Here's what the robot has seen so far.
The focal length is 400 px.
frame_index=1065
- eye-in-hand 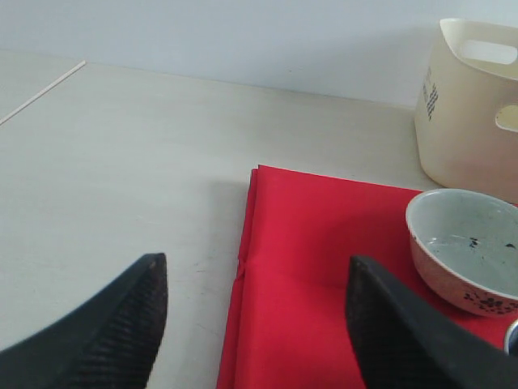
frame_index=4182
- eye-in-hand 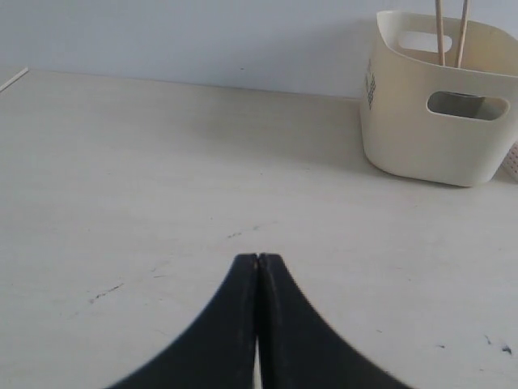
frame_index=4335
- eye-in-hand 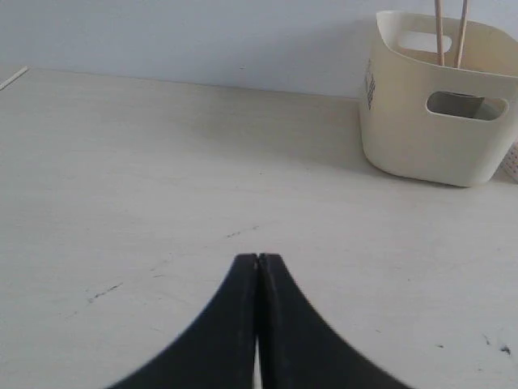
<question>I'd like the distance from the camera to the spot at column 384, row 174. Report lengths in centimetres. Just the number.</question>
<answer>49.1</answer>
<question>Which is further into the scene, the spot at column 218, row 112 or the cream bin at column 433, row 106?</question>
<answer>spot at column 218, row 112</answer>
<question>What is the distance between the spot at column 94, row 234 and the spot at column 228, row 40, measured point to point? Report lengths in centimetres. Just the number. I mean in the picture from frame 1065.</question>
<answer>39.5</answer>
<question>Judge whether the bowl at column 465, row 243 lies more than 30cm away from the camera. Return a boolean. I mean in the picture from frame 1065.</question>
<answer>true</answer>
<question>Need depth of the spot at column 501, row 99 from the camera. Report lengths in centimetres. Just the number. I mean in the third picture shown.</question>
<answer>40.2</answer>
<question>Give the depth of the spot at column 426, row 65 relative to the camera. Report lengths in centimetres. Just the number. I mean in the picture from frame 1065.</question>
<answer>61.7</answer>
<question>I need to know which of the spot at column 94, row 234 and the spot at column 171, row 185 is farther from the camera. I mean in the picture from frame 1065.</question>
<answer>spot at column 171, row 185</answer>
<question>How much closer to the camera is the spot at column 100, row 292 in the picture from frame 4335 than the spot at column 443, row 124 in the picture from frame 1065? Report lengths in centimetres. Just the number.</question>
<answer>12.3</answer>
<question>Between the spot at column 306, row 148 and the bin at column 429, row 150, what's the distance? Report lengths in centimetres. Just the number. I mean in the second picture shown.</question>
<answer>15.0</answer>
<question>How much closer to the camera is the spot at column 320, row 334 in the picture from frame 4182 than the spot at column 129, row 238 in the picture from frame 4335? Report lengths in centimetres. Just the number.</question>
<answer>29.1</answer>
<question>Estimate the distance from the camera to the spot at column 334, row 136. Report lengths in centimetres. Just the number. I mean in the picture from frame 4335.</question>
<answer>55.9</answer>
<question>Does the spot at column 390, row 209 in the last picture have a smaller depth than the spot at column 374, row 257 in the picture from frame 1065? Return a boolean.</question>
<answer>false</answer>
